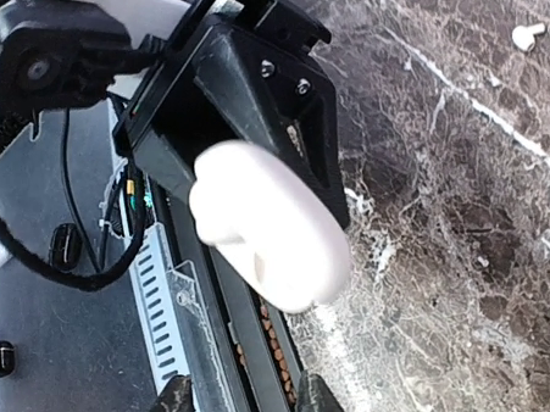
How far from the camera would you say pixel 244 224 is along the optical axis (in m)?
0.105

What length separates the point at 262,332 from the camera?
0.294m

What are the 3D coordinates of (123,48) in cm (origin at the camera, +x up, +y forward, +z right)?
(5.1, 12.3, -4.9)

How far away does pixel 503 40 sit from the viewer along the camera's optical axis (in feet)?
0.900

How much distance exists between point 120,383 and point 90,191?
0.722 feet

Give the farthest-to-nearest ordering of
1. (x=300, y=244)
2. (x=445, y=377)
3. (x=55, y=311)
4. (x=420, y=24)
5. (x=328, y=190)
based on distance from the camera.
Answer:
(x=55, y=311) → (x=420, y=24) → (x=445, y=377) → (x=328, y=190) → (x=300, y=244)

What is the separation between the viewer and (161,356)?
0.325 m

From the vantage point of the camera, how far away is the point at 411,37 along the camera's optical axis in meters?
0.316

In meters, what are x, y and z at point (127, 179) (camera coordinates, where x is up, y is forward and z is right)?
(0.027, 0.421, -0.155)

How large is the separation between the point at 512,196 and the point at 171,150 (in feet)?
0.697

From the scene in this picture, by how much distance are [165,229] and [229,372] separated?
0.472 ft

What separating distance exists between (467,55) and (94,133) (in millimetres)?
426

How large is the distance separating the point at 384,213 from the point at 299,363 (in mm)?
118

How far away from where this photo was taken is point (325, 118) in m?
0.165

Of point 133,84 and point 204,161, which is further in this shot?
point 133,84

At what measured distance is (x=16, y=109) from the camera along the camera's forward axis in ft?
0.365

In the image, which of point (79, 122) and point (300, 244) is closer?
point (300, 244)

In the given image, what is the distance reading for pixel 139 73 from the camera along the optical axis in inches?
6.39

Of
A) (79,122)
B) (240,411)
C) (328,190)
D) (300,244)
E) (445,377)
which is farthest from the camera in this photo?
(79,122)

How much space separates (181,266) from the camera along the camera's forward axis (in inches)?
13.59

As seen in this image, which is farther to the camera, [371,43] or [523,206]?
[371,43]

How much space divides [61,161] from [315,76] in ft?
1.481

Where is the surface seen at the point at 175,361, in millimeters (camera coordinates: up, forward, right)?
(-127, 317, -79)
